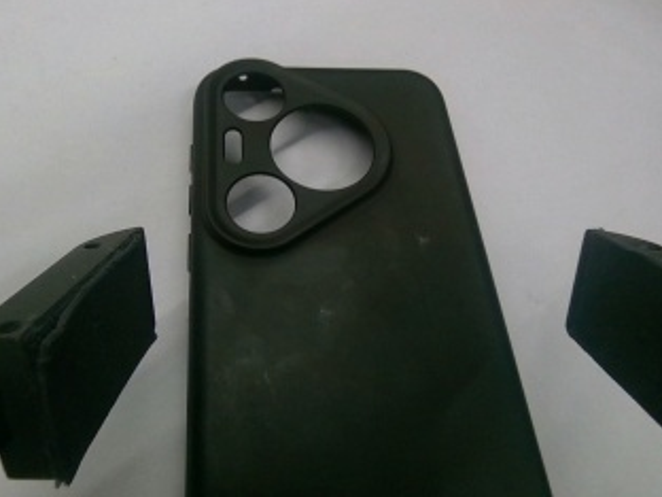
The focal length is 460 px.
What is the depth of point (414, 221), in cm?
12.4
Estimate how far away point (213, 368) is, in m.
0.10
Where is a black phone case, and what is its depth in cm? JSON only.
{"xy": [357, 396], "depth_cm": 10.3}
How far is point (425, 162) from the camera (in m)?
0.13
